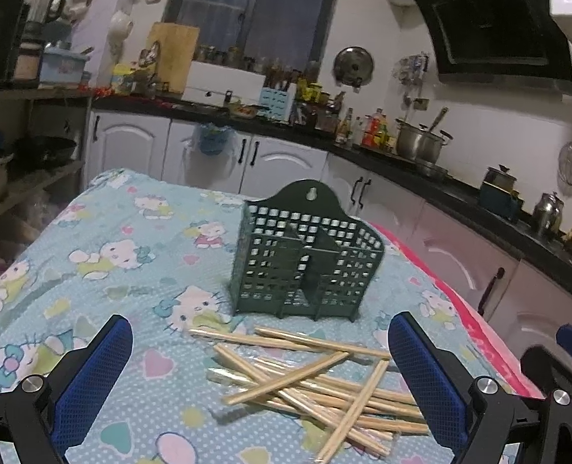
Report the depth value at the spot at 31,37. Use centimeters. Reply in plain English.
The spot at 31,37 appears at a camera distance of 60.6 cm.

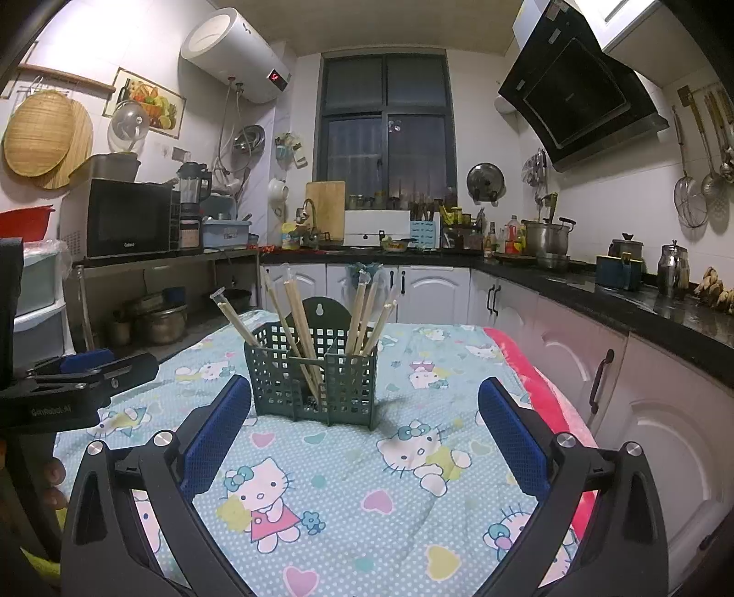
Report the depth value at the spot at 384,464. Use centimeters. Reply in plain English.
The spot at 384,464 appears at a camera distance of 27.9 cm.

